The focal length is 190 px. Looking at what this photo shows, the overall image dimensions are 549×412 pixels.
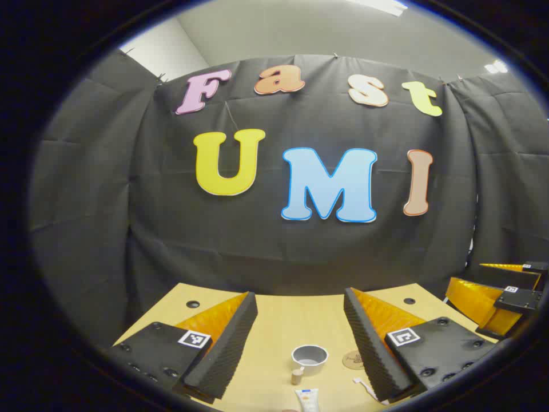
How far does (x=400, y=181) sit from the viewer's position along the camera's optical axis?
0.653 meters

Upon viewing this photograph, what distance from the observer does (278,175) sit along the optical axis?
2.423ft

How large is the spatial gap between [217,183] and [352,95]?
77.6 cm

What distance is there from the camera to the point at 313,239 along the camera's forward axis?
2.400 feet

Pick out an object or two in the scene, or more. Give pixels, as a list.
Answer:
- cup (310, 359)

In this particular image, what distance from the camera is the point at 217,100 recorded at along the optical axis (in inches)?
30.28

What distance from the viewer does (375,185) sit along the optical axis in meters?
0.672

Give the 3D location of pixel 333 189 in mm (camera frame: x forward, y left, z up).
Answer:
(696, -236, 75)

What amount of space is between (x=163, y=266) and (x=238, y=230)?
0.472 metres

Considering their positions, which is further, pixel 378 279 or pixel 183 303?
pixel 378 279

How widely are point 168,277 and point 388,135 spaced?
1.324 metres

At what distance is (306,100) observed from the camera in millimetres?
715

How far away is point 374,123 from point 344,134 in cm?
17.8

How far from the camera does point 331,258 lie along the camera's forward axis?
72.2 centimetres

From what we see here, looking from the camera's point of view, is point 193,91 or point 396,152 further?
point 193,91

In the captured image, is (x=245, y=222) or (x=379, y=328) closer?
(x=379, y=328)

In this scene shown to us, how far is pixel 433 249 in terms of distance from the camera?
63.0cm

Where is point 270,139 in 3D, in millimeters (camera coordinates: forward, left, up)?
(737, 23, 325)
